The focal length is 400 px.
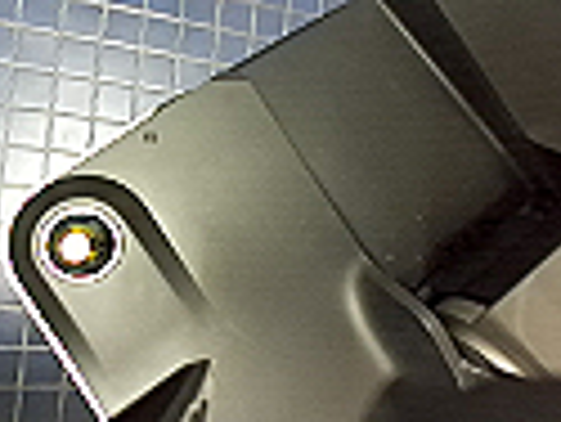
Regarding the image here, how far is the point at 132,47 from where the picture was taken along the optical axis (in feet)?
1.739

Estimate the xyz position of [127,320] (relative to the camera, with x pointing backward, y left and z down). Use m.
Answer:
(-0.285, 0.110, 0.079)

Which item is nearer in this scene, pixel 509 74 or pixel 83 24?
pixel 509 74

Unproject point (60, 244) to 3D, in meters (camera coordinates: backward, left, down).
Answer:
(-0.270, 0.151, 0.023)

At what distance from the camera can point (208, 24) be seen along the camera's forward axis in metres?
0.563

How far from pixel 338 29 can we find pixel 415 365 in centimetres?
32.8

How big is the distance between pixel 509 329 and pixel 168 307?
0.772 ft

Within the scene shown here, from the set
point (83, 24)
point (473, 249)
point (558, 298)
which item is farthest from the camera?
point (83, 24)

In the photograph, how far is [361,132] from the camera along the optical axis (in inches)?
15.45

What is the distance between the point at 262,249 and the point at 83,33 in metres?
0.400

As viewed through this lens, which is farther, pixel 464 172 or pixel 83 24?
pixel 83 24

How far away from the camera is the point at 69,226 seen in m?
0.274

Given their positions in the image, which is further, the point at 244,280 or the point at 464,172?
the point at 464,172

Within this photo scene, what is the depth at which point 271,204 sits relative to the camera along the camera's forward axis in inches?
12.73

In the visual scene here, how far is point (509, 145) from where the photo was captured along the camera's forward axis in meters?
0.410

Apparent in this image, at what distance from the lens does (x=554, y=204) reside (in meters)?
0.393

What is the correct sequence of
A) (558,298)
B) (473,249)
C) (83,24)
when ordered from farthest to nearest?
(83,24)
(473,249)
(558,298)

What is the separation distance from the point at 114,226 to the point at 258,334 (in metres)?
0.133

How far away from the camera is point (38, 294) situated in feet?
0.896

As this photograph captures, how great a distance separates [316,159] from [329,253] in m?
0.098

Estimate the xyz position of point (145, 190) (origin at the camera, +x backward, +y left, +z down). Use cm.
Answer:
(-30.2, 10.2, -1.5)

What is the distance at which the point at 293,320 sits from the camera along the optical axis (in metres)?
0.312

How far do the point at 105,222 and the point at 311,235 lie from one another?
156 millimetres
